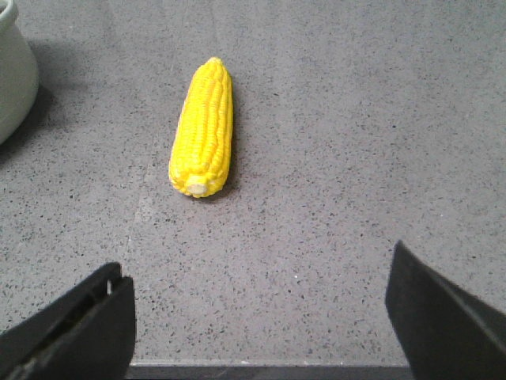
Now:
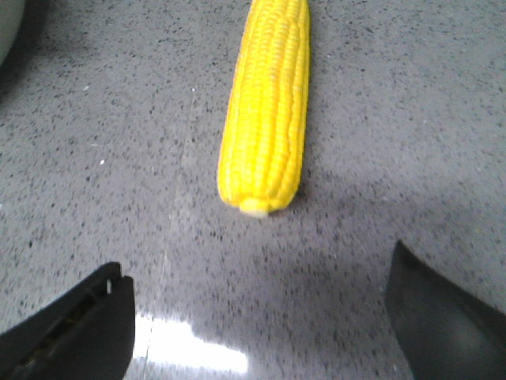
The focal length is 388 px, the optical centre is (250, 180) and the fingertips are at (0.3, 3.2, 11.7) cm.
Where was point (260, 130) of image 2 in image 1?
[196, 131]
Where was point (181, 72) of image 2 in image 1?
[146, 128]
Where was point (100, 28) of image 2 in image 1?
[88, 110]
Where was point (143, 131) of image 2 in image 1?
[116, 163]
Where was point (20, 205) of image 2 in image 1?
[15, 219]
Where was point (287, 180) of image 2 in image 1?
[216, 158]
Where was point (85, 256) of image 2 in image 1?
[64, 246]
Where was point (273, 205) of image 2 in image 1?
[209, 178]
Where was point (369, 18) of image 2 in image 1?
[275, 88]
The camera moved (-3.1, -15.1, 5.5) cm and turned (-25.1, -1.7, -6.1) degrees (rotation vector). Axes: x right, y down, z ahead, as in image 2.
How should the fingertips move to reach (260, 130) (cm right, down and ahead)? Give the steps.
Match in image 1: (196, 131)
Lens distortion: small
With the camera's turn undone = (196, 131) rotated by (25.1, 1.7, 6.1) degrees = (216, -71)
Parallax in y = -71 - 130 = -201 px
Pixels from centre = -71 - 180 = -251 px
Depth = (focal length · move down - pixels from centre · move ahead) / parallax = (388 · (-15.1) - (-251) · 5.5) / (-201) = (-5858.8 - (-1380.5)) / (-201) = -4478.3 / (-201) = 22.3 cm
Right of the camera = (x - centre x) · depth / focal length = (260 - 250) · 22.3 / 388 = 0.6 cm
Down from the camera = (y - centre y) · depth / focal length = (130 - 180) · 22.3 / 388 = -2.9 cm
Offset = (right, down, depth) - fingertips = (0.6, -2.9, 22.3) - (0.3, 3.2, 11.7) = (0.3, -6.1, 10.6) cm
If I closed now, would that point be between the fingertips? no
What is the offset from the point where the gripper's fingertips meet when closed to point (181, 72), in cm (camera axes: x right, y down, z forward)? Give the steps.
Match in image 1: (146, 128)
Lens distortion: small
With the camera's turn undone = (146, 128) rotated by (25.1, 1.7, 6.1) degrees = (158, -81)
Parallax in y = -81 - 72 = -153 px
Pixels from centre = -81 - 180 = -261 px
Depth = (focal length · move down - pixels from centre · move ahead) / parallax = (388 · (-15.1) - (-261) · 5.5) / (-153) = (-5858.8 - (-1435.5)) / (-153) = -4423.3 / (-153) = 28.9 cm
Right of the camera = (x - centre x) · depth / focal length = (181 - 250) · 28.9 / 388 = -5.1 cm
Down from the camera = (y - centre y) · depth / focal length = (72 - 180) · 28.9 / 388 = -8.0 cm
Offset = (right, down, depth) - fingertips = (-5.1, -8.0, 28.9) - (0.3, 3.2, 11.7) = (-5.4, -11.2, 17.2) cm
If I closed now, would that point be between the fingertips? no
